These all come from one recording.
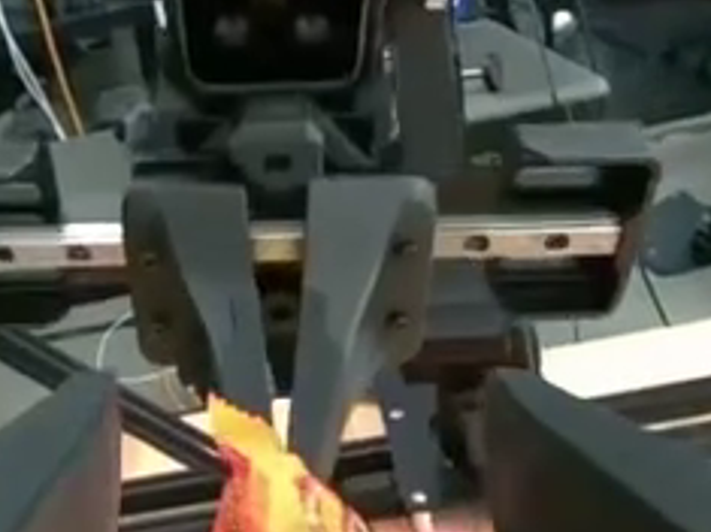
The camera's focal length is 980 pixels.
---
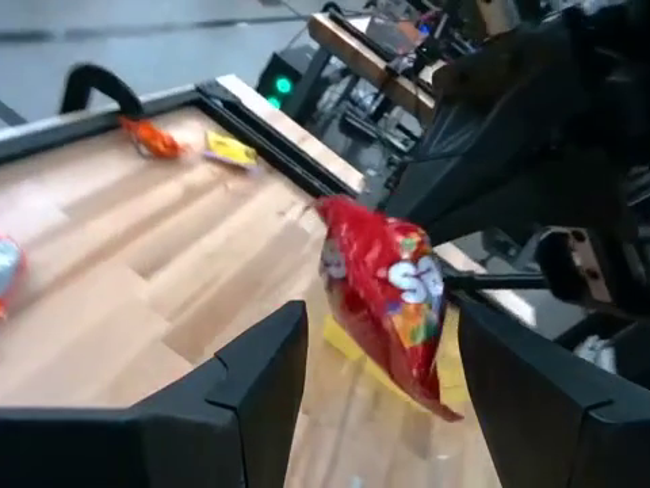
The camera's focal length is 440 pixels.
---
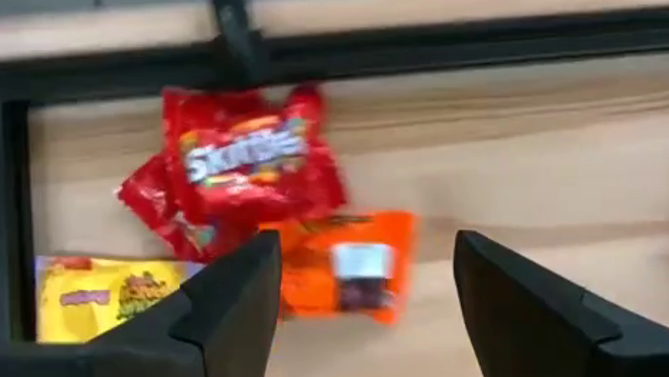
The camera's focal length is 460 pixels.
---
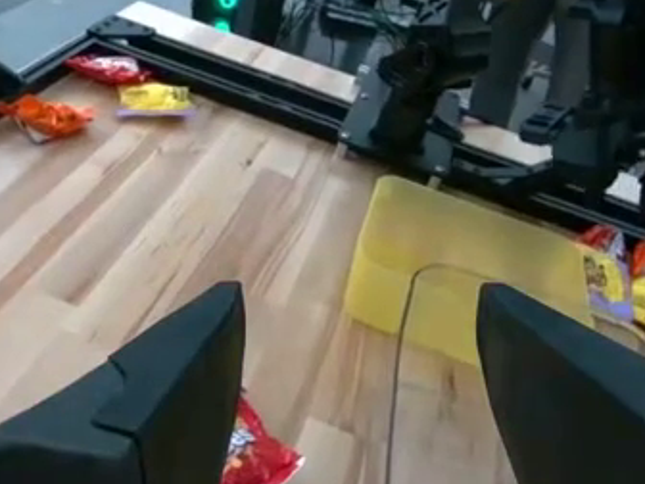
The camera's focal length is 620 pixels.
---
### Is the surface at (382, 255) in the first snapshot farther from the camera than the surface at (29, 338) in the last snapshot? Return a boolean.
false

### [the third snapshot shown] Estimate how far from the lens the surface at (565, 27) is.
22.6 cm

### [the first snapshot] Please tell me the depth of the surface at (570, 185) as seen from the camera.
25.6 cm

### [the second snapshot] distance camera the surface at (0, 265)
36.3 cm

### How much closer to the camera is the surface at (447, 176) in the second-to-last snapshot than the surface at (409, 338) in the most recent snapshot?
27.0 cm

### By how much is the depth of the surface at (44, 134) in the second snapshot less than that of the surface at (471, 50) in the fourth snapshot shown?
10.3 cm

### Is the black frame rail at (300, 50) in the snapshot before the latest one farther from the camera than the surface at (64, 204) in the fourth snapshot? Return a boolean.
false

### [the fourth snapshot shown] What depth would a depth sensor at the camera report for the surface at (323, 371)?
46.1 cm

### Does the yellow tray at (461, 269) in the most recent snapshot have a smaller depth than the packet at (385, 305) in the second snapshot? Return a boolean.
false

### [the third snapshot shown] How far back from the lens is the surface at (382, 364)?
22.5 cm

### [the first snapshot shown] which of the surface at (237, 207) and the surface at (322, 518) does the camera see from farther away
the surface at (237, 207)

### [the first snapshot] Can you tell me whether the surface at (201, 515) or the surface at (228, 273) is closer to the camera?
the surface at (228, 273)

